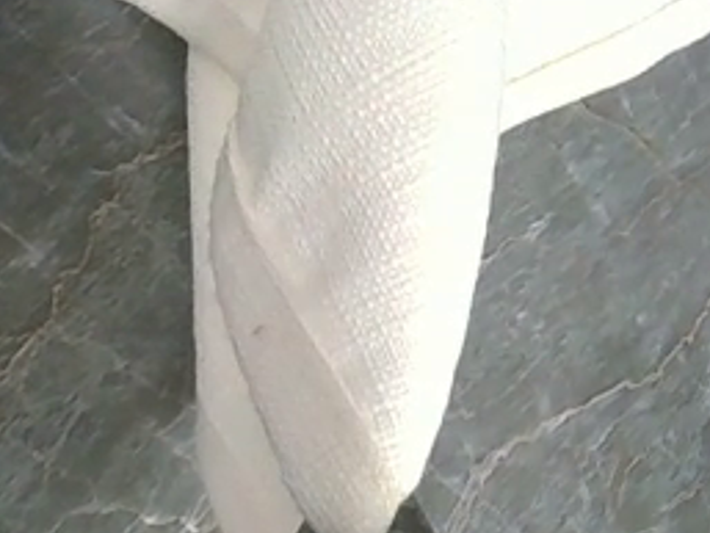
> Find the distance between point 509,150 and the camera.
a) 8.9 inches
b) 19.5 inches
a)
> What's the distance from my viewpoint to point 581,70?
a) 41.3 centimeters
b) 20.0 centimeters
b)
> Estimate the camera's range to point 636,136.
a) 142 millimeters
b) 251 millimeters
b)
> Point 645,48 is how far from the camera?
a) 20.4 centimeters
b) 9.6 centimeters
a)
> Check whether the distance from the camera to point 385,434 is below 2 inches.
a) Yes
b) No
b)
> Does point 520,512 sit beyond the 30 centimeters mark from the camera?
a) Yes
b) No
b)
